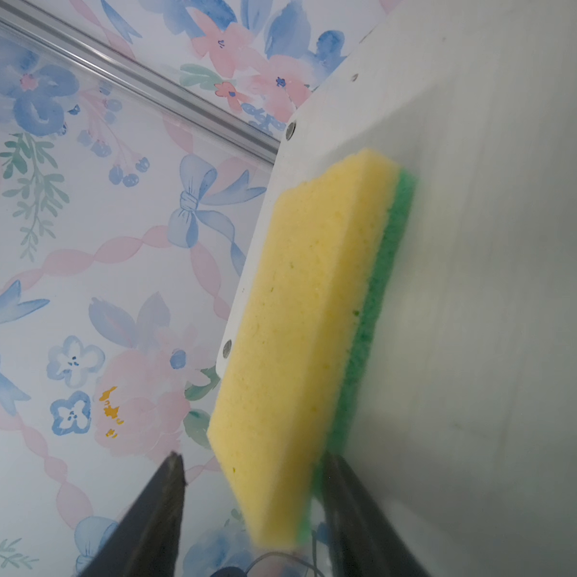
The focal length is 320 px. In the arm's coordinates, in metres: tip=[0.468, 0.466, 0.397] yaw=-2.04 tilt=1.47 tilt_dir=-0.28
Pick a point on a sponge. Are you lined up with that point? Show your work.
Sponge: at (301, 343)
Spot straight below the gripper: (284, 481)
Offset right in the picture ~ 0.023 m
Offset up in the picture ~ 0.032 m
Picture right, in the arm's axes = (cos(yaw), sin(yaw)) = (cos(-2.04), sin(-2.04)) = (-0.452, -0.892)
Picture up, in the arm's axes = (-sin(yaw), cos(yaw)) = (0.892, -0.452)
Move = offset right * picture right + offset up * picture up = 0.023 * (-0.452, -0.892) + 0.032 * (0.892, -0.452) = (0.018, -0.035) m
Goal = tip + move = (0.468, 0.466) + (0.018, -0.035) = (0.486, 0.431) m
Distance to move = sqrt(0.018**2 + (-0.035)**2) = 0.039 m
Lined up (within 0.02 m)? 0.039 >= 0.02, so no
